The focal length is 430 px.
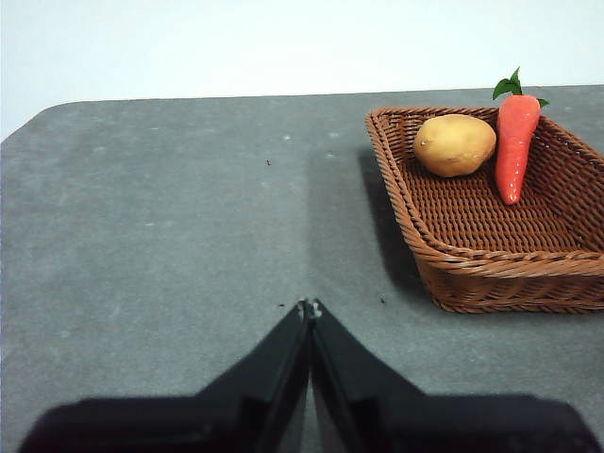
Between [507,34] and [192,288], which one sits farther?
[507,34]

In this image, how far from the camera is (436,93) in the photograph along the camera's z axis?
0.750 m

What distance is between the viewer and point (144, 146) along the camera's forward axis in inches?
21.54

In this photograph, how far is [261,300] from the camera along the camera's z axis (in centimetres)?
31.1

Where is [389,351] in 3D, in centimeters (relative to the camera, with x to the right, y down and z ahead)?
(5.1, 7.9, 27.2)

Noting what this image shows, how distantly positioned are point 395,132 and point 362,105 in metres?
0.230

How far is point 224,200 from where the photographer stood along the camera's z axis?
434 millimetres

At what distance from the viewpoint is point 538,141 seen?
17.50 inches

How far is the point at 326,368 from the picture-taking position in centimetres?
9.2

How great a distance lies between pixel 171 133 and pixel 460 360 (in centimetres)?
48.1

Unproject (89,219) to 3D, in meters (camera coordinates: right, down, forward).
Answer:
(-0.204, -0.007, 0.400)

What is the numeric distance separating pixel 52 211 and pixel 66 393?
0.224 m

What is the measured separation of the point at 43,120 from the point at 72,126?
2.50 inches

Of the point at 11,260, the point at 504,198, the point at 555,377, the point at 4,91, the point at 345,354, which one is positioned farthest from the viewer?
the point at 4,91

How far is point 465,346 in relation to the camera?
10.86 inches

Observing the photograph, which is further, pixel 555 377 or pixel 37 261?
pixel 37 261

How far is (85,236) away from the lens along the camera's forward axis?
0.377 metres

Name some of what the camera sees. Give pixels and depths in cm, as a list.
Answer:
- basket (444, 270): 26.5 cm
